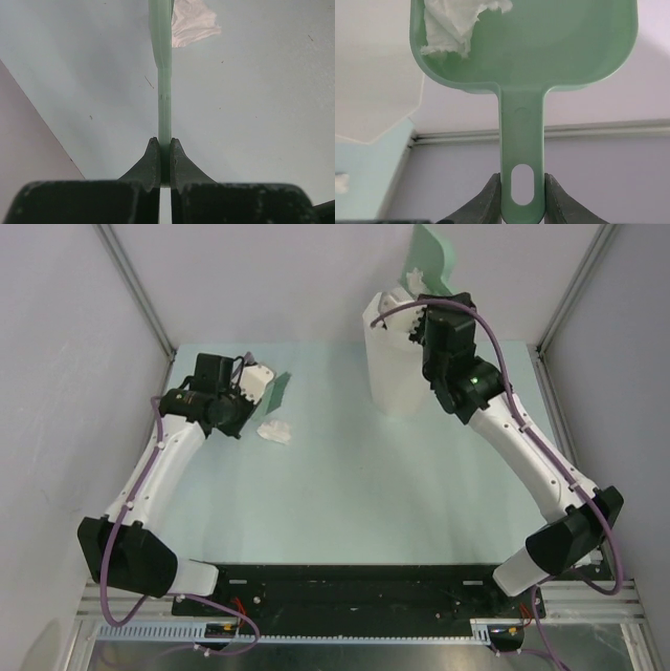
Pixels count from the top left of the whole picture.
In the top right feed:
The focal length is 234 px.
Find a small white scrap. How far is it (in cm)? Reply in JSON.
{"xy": [338, 182], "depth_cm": 46.0}
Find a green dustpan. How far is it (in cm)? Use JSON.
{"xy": [527, 52], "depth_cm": 15.2}
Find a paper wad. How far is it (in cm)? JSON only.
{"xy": [450, 26], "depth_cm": 13.9}
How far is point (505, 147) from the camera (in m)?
0.130
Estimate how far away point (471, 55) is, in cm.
15.3
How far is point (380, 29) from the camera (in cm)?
29.0
